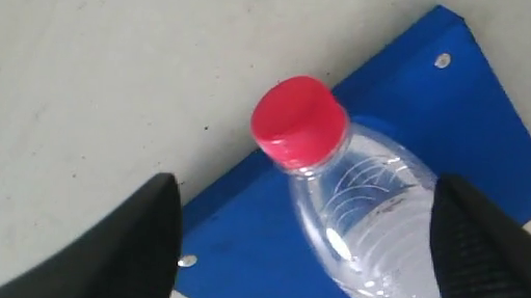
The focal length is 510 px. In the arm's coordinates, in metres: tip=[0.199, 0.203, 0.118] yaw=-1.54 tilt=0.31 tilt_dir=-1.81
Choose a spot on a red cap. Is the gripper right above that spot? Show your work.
Red cap: at (297, 118)
Going straight down, the gripper lands at: (228, 30)
Offset right in the picture ≈ 0.013 m
Offset up in the picture ≈ -0.009 m
Picture right, in the arm's axes = (cos(yaw), sin(yaw)) = (cos(-1.54), sin(-1.54)) = (0.031, -1.000)
Picture up, in the arm's axes = (-sin(yaw), cos(yaw)) = (1.000, 0.031)
Move = offset right * picture right + offset up * picture up = 0.013 * (0.031, -1.000) + (-0.009) * (1.000, 0.031) = (-0.009, -0.013) m
New position = tip + move = (0.199, 0.203) + (-0.009, -0.013) = (0.190, 0.190) m
Length of the move = sqrt((-0.009)^2 + (-0.013)^2) = 0.016 m
Lined up (within 0.02 m)? 0.016 < 0.02, so yes
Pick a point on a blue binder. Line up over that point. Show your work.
Blue binder: at (451, 128)
Going straight down, the gripper lands at: (228, 30)
Offset right in the picture ≈ 0.105 m
Offset up in the picture ≈ -0.052 m
Picture right, in the arm's axes = (cos(yaw), sin(yaw)) = (cos(-1.54), sin(-1.54)) = (0.031, -1.000)
Picture up, in the arm's axes = (-sin(yaw), cos(yaw)) = (1.000, 0.031)
Move = offset right * picture right + offset up * picture up = 0.105 * (0.031, -1.000) + (-0.052) * (1.000, 0.031) = (-0.049, -0.107) m
New position = tip + move = (0.199, 0.203) + (-0.049, -0.107) = (0.150, 0.096) m
Length of the move = sqrt((-0.049)^2 + (-0.107)^2) = 0.118 m
Lined up before the move (within 0.02 m)? 0.118 >= 0.02, so no
